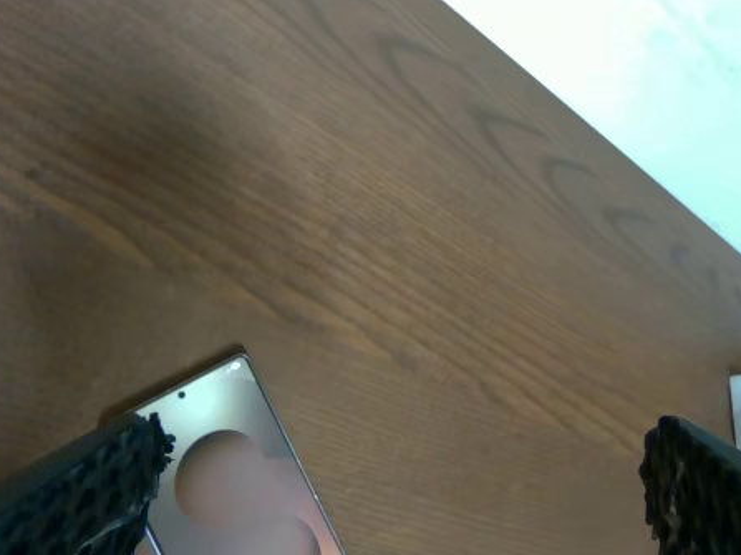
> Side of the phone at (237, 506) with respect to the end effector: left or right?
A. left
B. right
A.
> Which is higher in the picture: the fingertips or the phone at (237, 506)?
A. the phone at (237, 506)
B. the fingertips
B.
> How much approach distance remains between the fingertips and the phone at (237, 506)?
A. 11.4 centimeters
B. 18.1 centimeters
A.
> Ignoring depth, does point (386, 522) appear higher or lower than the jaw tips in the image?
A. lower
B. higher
A.
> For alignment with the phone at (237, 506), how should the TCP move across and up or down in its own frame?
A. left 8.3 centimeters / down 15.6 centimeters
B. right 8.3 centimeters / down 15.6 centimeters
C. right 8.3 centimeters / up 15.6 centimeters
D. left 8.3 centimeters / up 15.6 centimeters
A.
